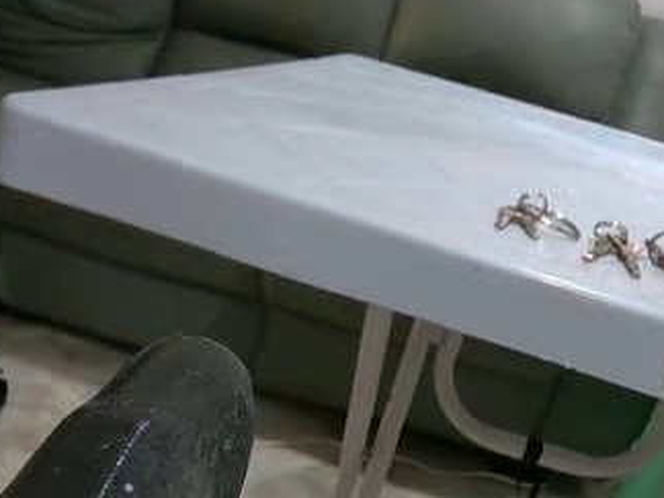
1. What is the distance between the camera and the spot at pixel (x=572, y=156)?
About 31.6in from the camera.
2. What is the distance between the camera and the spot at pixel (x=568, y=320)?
About 16.4in from the camera.
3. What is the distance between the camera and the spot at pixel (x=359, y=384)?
About 32.3in from the camera.
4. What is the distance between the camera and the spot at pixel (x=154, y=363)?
About 3.7in from the camera.
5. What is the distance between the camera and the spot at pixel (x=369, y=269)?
About 17.4in from the camera.
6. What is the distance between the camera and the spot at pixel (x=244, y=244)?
About 18.0in from the camera.
